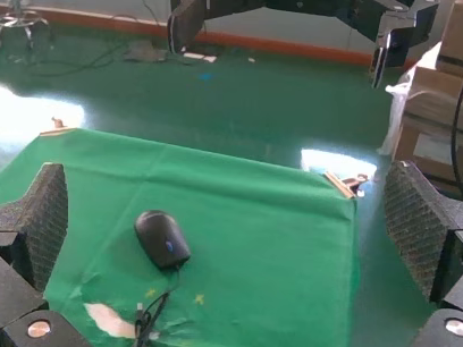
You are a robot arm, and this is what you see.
the black mouse seen at (160, 235) width estimate: 59 mm
